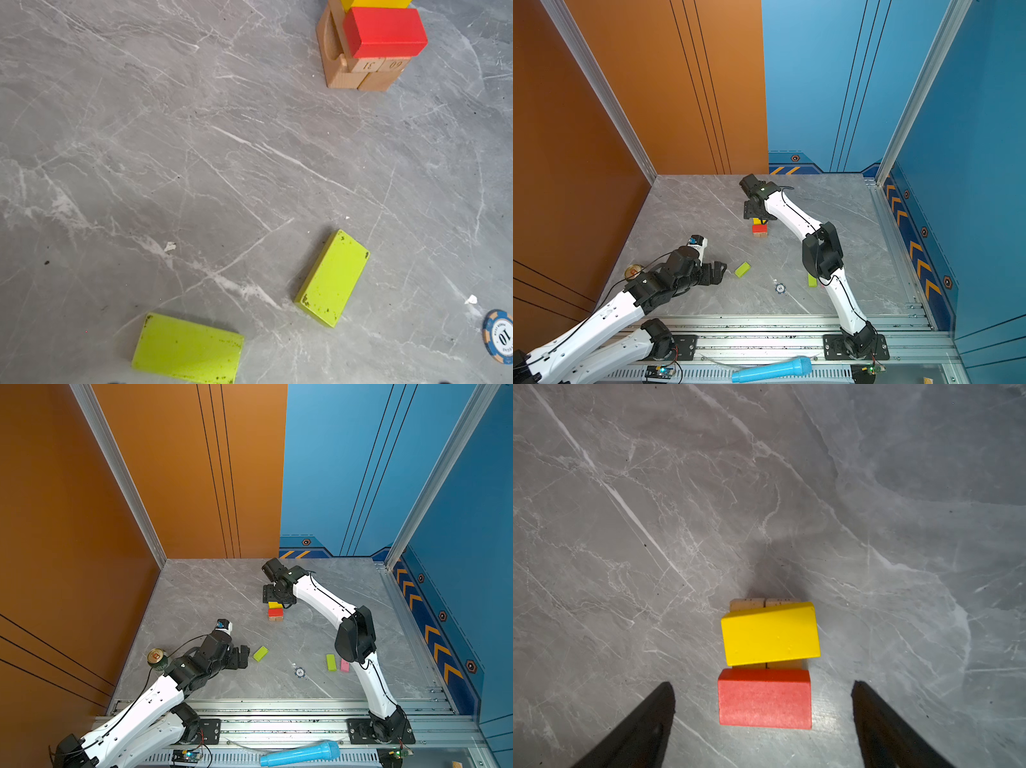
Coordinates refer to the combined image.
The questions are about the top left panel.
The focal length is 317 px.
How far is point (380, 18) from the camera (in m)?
0.23
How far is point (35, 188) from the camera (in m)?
0.20
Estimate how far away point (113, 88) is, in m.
0.23
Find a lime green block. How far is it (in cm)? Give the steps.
Location: (189, 350)
Edges: (139, 339), (239, 364)
Size in pixels = √((239 − 139)² + (364 − 339)²) = 103 px
True size ≈ 6.0 cm
Distance = focal length × true size / size in pixels = 317 × 6.0 / 103 = 18.5 cm
